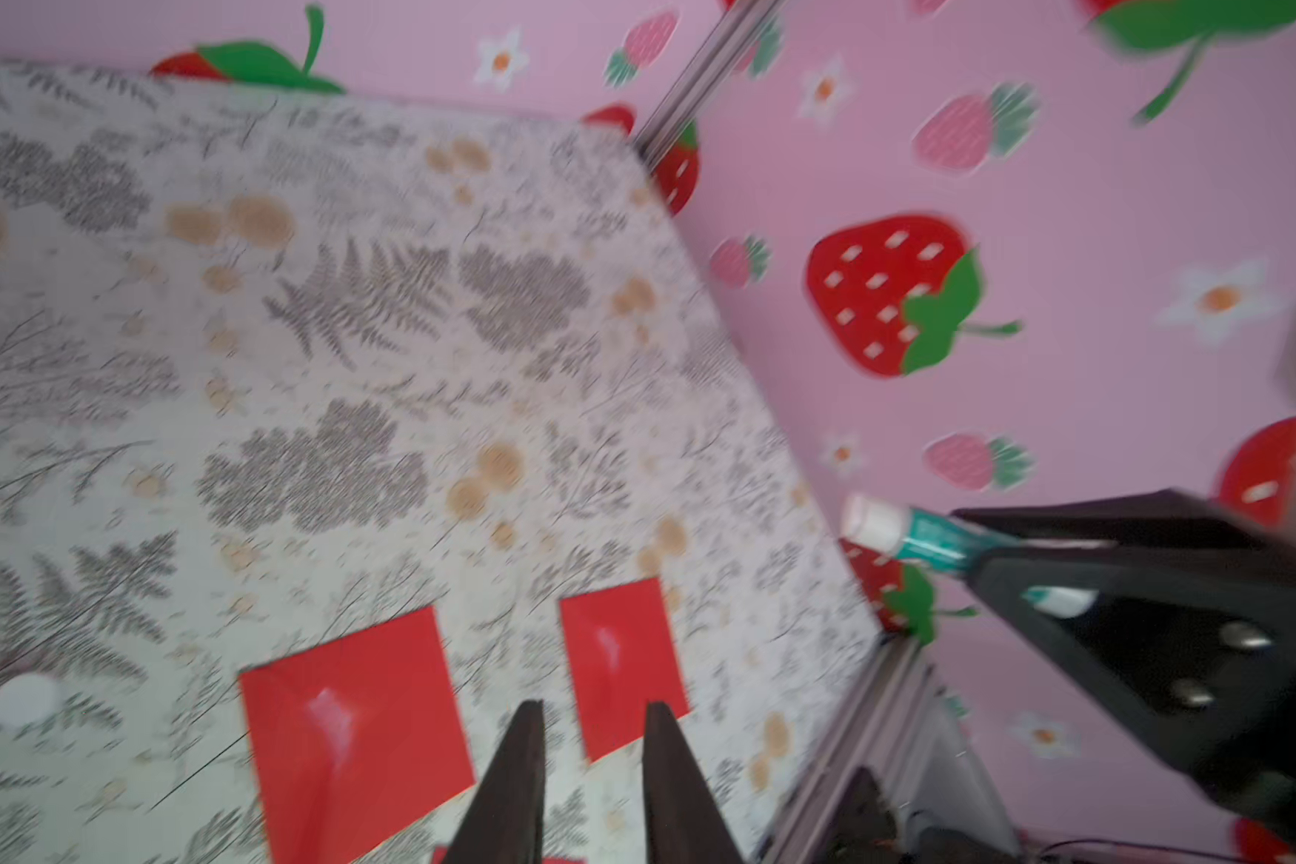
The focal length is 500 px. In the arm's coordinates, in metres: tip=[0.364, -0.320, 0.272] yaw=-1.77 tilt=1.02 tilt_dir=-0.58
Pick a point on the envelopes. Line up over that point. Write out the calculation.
Envelopes: pixel (357, 729)
Going straight down, the gripper lands at: (388, 698)
Offset right in the picture ≈ -0.014 m
Offset up in the picture ≈ -0.014 m
Picture right, in the arm's axes = (cos(yaw), sin(yaw)) = (cos(-1.77), sin(-1.77)) = (-0.198, -0.980)
Picture up, in the arm's axes = (-sin(yaw), cos(yaw)) = (0.980, -0.198)
Move = offset right × picture right + offset up × picture up = -0.014 × (-0.198, -0.980) + (-0.014) × (0.980, -0.198) = (-0.011, 0.016) m
New position = tip + move = (0.364, -0.320) + (-0.011, 0.016) = (0.353, -0.304) m
Distance to move = √((-0.011)² + 0.016²) = 0.019 m
Already lined up (within 0.02 m)? 0.019 < 0.02, so yes
